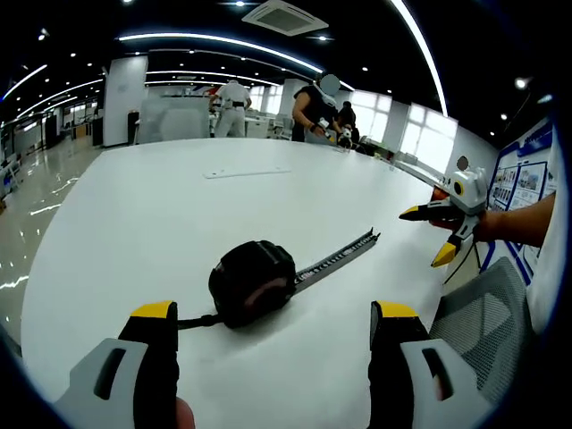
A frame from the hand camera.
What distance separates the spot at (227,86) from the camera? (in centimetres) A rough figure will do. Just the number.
207
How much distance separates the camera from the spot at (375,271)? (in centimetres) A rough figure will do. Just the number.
29
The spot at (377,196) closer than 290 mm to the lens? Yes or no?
no
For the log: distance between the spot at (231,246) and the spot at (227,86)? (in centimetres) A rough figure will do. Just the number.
266
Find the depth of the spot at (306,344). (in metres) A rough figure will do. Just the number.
0.17
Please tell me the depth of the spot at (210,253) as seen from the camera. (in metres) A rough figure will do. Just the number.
0.26
